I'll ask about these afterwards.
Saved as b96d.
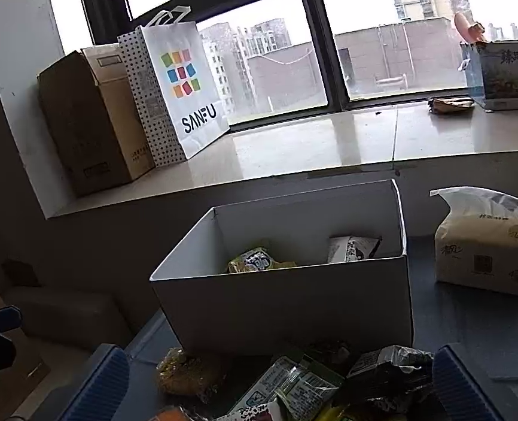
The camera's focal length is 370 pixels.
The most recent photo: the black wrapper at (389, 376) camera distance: 26 cm
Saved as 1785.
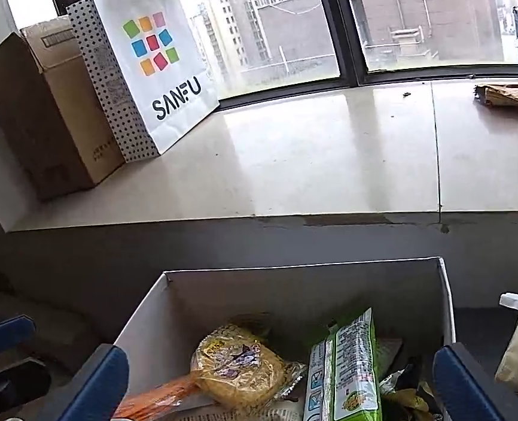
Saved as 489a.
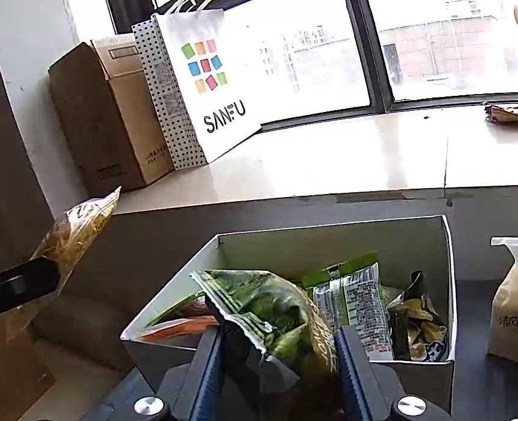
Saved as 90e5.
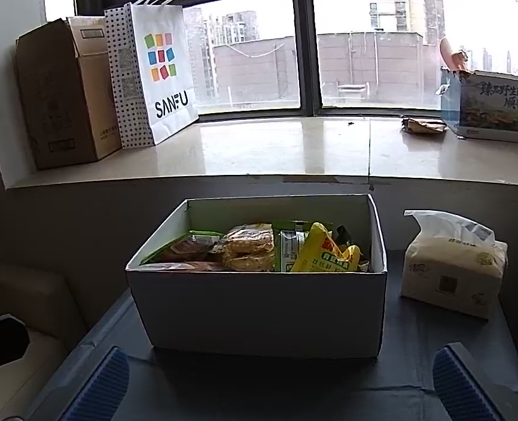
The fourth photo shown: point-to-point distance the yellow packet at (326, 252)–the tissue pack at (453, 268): 17 cm
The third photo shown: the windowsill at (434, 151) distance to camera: 52 cm
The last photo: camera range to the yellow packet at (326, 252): 43 cm
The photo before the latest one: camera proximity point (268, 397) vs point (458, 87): point (268, 397)
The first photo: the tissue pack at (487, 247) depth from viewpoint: 37 cm
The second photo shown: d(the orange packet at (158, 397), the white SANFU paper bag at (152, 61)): 73 cm
